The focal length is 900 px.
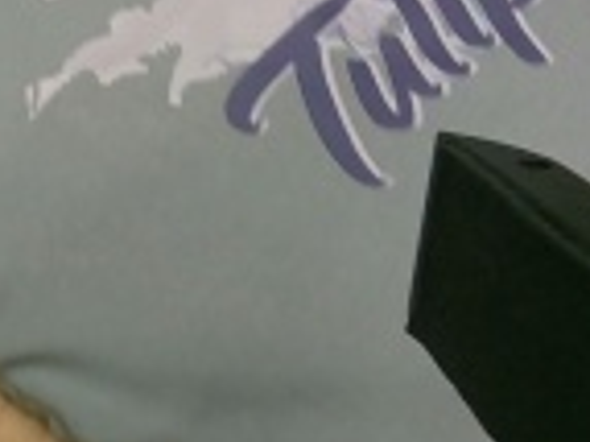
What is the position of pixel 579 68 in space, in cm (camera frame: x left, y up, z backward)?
(-5.8, 3.2, -20.8)

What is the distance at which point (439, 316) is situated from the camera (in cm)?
11.3

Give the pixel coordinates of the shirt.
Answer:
(435, 377)

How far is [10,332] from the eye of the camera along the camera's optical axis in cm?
15.9

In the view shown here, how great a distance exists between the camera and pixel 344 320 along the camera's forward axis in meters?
0.17

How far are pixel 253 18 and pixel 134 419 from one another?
0.09 meters

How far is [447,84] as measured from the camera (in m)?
0.20

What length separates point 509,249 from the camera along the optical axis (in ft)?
0.32

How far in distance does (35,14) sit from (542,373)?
0.14 m

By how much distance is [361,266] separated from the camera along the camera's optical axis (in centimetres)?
17.8

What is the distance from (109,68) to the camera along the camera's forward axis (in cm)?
18.9

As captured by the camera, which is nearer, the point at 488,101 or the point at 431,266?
the point at 431,266

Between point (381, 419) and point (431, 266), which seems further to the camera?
point (381, 419)

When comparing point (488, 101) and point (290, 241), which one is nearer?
point (290, 241)

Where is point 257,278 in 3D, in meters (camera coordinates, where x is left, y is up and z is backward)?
(0.008, -0.011, -0.173)

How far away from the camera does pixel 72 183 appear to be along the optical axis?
0.578ft

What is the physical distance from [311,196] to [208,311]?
32 millimetres
